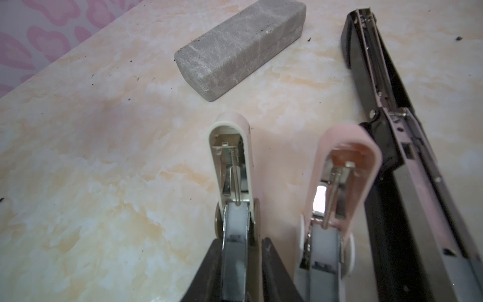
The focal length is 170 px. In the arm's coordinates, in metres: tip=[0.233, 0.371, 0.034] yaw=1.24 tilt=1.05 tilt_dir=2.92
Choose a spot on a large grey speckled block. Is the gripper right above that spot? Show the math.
Large grey speckled block: pixel (227, 52)
Where the gripper would land: (240, 248)
Error right in the image ≈ -0.010 m
Error up in the image ≈ 0.168 m
Image right, in the arm's axes = (cos(yaw), sin(yaw)) = (cos(1.24), sin(1.24)) = (0.325, 0.946)
Image up, in the arm's axes = (-sin(yaw), cos(yaw)) = (-0.946, 0.325)
Move = error right · image right + error up · image up = -0.010 · (0.325, 0.946) + 0.168 · (-0.946, 0.325) = (-0.162, 0.045) m
Goal = tip + move = (0.233, 0.371) + (-0.162, 0.045) = (0.071, 0.416) m
Distance to move = √((-0.162)² + 0.045²) = 0.168 m
Lined up (within 0.02 m)? 0.168 ≥ 0.02, so no
